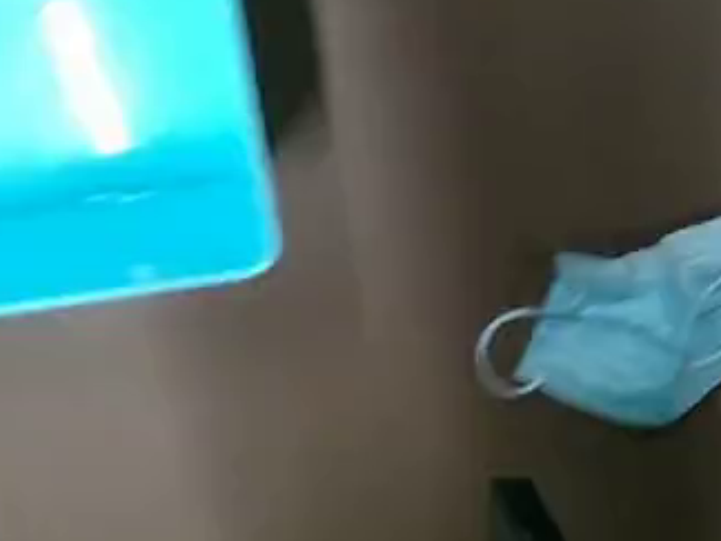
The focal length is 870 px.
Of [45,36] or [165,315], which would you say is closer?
[45,36]

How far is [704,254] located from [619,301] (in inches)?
2.05

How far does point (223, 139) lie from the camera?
1.420 feet

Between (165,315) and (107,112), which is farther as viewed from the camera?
(165,315)

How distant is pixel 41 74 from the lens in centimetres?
41.3

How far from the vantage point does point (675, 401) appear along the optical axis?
20.68 inches

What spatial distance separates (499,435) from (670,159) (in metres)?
0.187

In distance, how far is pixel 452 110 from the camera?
43.8 cm

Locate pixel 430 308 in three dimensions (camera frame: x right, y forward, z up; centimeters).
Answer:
(3.8, 48.6, -2.0)

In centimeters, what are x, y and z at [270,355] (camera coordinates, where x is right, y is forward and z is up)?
(-5.1, 48.9, -4.7)

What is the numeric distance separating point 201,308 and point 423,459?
0.165m

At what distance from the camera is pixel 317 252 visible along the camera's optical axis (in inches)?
18.36

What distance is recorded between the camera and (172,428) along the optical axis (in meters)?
0.503

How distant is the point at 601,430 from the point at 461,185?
0.604ft

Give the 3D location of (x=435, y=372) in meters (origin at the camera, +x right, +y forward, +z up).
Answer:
(0.041, 0.504, -0.058)

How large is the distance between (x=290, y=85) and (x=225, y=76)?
32 millimetres

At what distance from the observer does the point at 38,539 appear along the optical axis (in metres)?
0.527

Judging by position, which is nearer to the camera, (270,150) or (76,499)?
(270,150)

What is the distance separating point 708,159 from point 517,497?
0.382 m

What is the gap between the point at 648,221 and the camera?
1.576 ft

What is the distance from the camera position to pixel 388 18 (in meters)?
0.414
